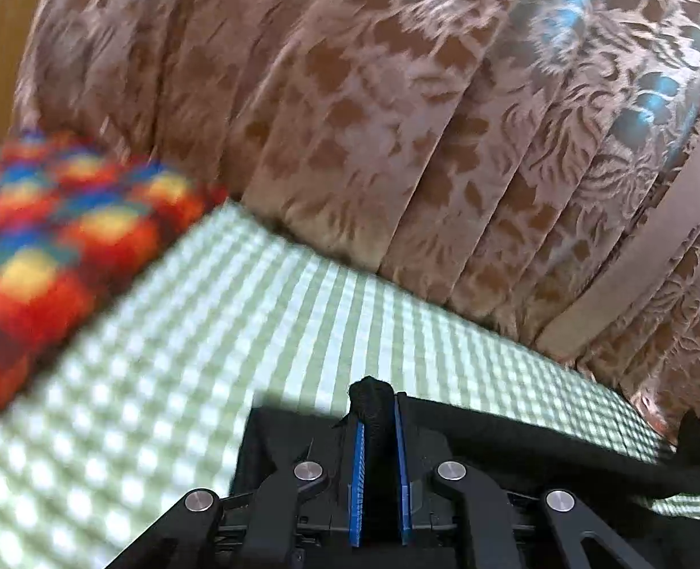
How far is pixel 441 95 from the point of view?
35.3 cm

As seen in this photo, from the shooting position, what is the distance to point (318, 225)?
0.476 m

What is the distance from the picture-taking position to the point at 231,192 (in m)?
0.485

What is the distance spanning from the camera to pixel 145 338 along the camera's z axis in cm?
26.7

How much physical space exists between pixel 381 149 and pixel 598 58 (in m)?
0.311

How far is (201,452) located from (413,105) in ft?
1.301

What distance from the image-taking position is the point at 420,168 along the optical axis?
1.330 ft

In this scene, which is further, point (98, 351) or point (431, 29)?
point (431, 29)

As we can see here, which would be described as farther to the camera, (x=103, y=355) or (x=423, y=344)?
(x=423, y=344)

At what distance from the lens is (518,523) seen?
0.059 meters

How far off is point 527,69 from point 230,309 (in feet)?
1.416

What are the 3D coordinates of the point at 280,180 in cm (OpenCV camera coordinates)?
(-9.2, -13.7, 44.4)

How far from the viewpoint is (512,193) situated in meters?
0.407

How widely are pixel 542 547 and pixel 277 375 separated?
272 mm

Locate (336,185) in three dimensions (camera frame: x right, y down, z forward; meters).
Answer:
(-0.018, -0.125, 0.430)

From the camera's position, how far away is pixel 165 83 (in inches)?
15.45

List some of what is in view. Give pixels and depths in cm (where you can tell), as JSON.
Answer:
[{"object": "bright multicoloured checked blanket", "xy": [8, 254]}, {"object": "green-and-white checked bed sheet", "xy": [150, 392], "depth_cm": 23.1}, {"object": "brown patterned curtain", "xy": [436, 135], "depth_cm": 38.0}]

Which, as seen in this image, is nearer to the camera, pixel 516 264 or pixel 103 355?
pixel 103 355
